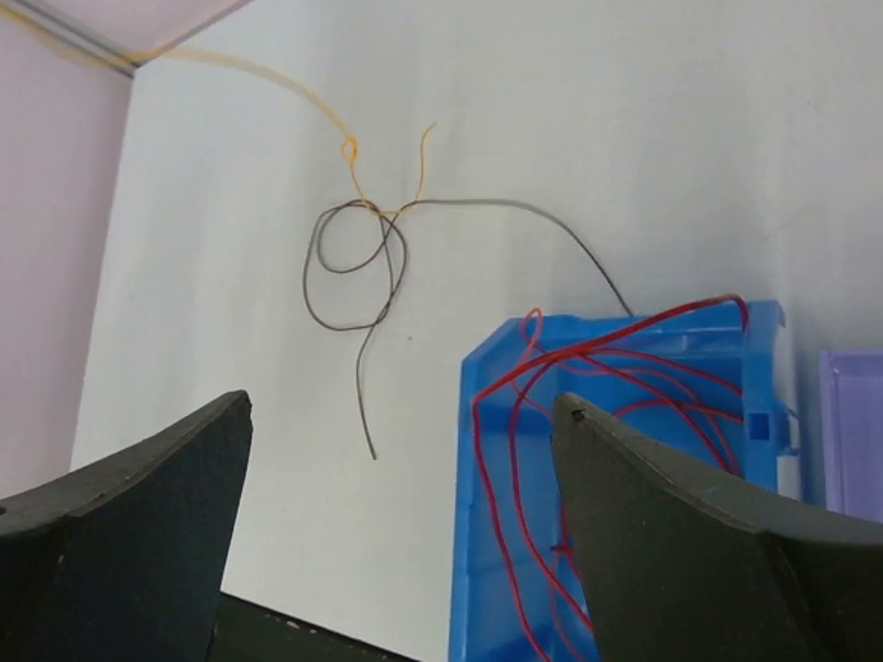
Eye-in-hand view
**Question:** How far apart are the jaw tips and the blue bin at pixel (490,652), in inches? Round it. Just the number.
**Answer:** 9

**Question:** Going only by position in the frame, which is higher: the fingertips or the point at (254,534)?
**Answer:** the fingertips

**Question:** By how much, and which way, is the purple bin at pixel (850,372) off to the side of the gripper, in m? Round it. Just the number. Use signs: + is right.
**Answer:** 0.24

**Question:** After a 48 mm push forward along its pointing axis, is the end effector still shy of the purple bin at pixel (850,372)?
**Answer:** yep

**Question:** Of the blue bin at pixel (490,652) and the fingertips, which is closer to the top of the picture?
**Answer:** the fingertips

